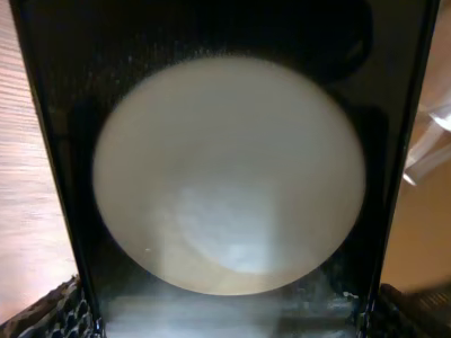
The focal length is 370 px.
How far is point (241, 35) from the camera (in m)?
0.066
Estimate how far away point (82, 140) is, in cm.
7.2
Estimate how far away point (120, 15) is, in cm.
6.4
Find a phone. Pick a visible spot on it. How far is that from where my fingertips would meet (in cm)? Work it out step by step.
Where the fingertips would meet: pixel (234, 301), depth ≈ 9.5 cm
Phone: pixel (113, 23), depth ≈ 6.5 cm
Ahead = object depth − fingertip depth = 6.5 − 9.5 = -3.0 cm
Right of the fingertips ≈ -2.1 cm
Down from the fingertips ≈ -6.0 cm
Total distance = √(ahead² + right² + down²) = √((-3.0)² + (-2.1)² + (-6.0)²) = 7.0 cm
